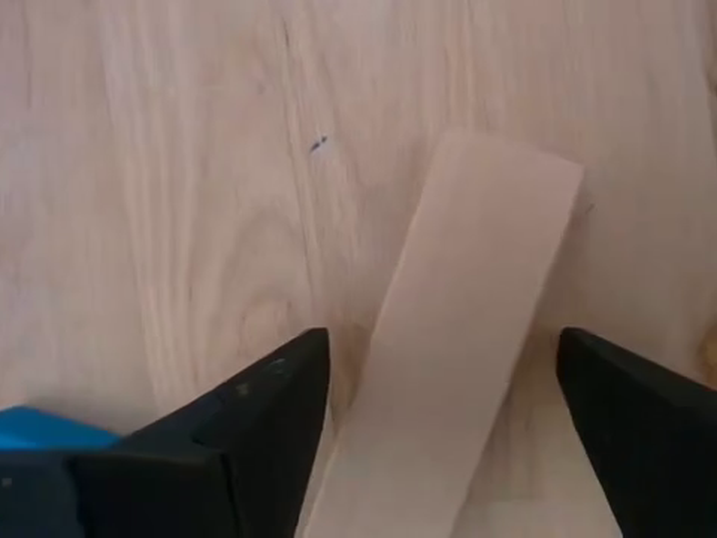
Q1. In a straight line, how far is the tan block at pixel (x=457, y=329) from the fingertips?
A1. 10 mm

